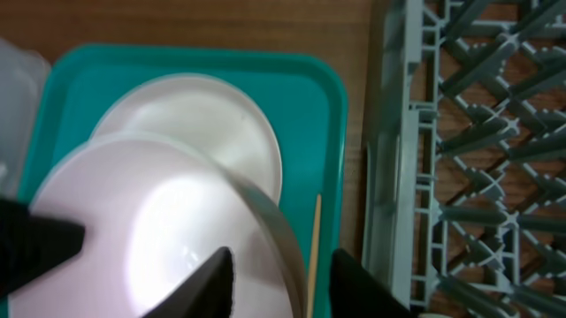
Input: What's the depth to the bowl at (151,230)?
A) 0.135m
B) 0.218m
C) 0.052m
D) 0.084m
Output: A) 0.135m
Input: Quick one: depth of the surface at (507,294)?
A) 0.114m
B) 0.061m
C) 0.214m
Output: C) 0.214m
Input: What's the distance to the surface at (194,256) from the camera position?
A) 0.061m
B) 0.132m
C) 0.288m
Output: B) 0.132m
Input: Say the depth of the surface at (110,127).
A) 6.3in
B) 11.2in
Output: B) 11.2in
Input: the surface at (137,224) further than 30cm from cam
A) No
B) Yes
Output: A) No
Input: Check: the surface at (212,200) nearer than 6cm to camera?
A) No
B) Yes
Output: A) No
